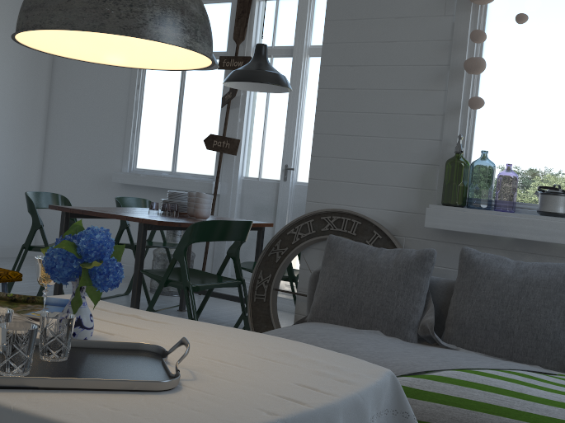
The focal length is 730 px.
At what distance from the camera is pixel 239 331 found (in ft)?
8.51

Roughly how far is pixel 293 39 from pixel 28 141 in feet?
12.6

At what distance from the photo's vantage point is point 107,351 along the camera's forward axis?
2.07 metres

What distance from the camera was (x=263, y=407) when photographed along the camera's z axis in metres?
1.76

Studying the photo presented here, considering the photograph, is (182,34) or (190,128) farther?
(190,128)

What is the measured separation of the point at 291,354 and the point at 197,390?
0.54 meters

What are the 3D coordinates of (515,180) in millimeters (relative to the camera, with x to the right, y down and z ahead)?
(3825, -507, 12267)

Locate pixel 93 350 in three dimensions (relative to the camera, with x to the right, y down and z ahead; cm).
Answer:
(-54, 40, 207)

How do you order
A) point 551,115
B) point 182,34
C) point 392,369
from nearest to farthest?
1. point 182,34
2. point 392,369
3. point 551,115

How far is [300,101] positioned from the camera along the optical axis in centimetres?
755

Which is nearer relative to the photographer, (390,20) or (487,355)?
(487,355)

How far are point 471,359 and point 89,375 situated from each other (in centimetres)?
205

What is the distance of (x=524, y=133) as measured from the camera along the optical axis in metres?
4.19

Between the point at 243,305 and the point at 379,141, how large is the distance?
4.86 feet

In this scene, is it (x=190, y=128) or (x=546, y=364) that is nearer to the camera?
(x=546, y=364)

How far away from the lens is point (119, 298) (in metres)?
7.04

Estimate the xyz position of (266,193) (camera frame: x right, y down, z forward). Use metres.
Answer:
(-0.17, -0.19, 7.77)

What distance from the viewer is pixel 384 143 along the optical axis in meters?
4.54

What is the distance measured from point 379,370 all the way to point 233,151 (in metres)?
5.61

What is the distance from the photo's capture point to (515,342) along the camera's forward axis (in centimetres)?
352

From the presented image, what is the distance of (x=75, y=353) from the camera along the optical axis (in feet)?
6.61

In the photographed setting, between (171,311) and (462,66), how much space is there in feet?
11.9

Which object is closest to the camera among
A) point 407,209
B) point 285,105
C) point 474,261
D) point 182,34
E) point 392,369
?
point 182,34
